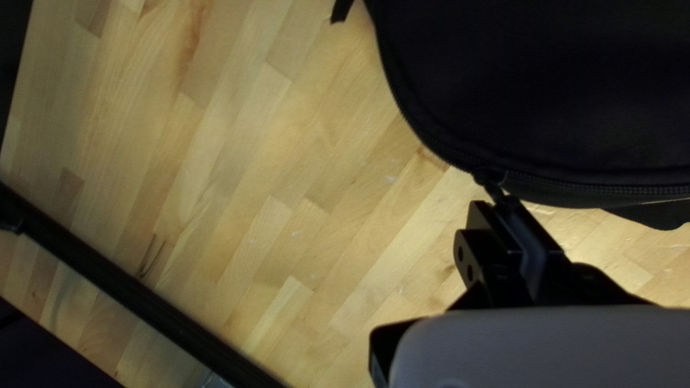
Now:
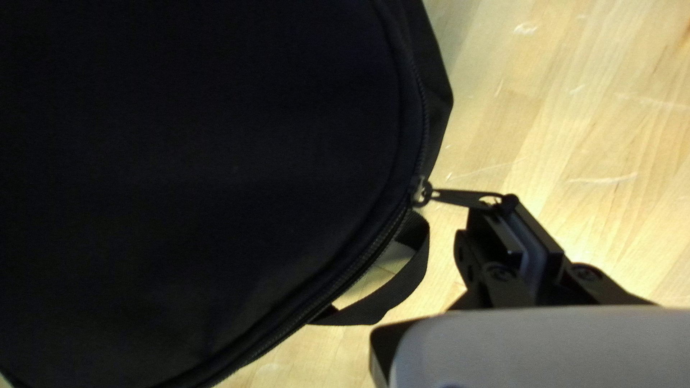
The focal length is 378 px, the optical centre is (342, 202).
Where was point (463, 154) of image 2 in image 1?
out of view
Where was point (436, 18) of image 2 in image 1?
out of view
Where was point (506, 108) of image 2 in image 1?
out of view
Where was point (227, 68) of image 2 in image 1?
out of view
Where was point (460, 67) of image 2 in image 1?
out of view
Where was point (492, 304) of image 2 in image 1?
on the gripper
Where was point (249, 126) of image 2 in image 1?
out of view
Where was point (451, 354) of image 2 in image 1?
on the gripper
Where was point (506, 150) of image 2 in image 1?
out of view
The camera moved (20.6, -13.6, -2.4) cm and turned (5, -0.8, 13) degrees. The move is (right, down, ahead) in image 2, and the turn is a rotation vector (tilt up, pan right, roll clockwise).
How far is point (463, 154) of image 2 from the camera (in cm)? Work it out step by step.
In image 1: out of view, so can't triangulate
Estimated depth: about 24.1 cm
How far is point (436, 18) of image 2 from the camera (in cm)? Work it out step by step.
In image 1: out of view, so can't triangulate
Estimated depth: about 22.5 cm
